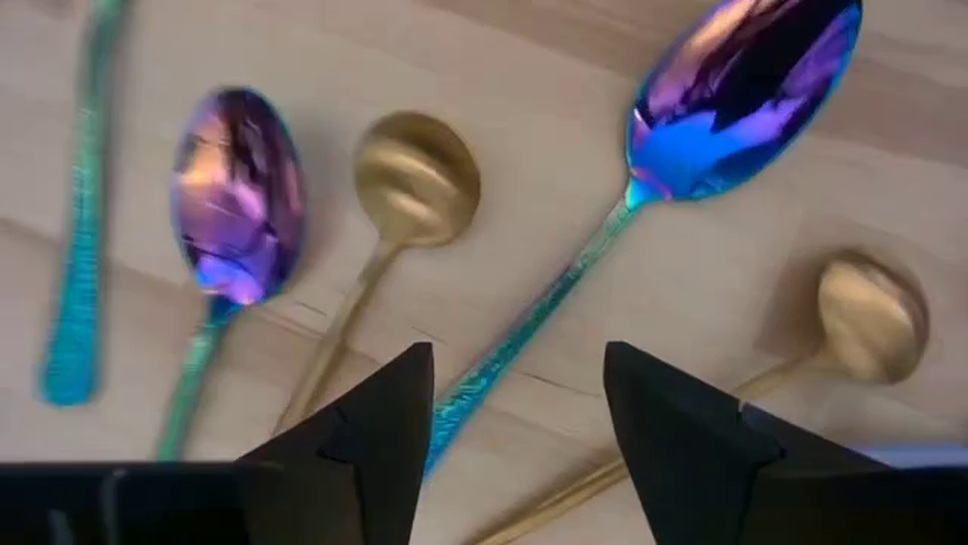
If every pixel's y were replaced by height minus y, which side would the iridescent spoon @ x=737, y=88 land on, left or right? -> right
Which half, top or bottom, does the iridescent spoon @ x=737, y=88 occupy after the frame is given a three-quarter turn clockwise? -> top
